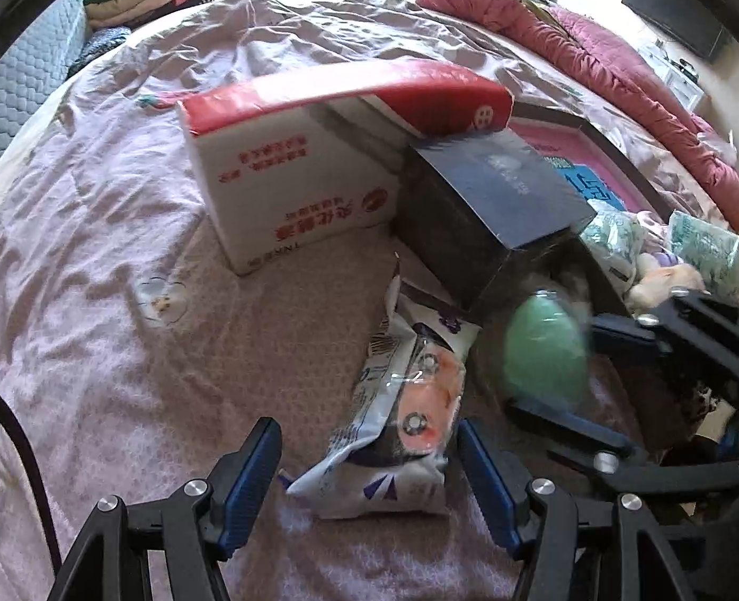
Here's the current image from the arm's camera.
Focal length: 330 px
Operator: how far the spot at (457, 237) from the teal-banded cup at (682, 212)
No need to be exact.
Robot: Teal-banded cup not visible
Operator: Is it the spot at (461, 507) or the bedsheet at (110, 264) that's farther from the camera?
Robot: The bedsheet at (110, 264)
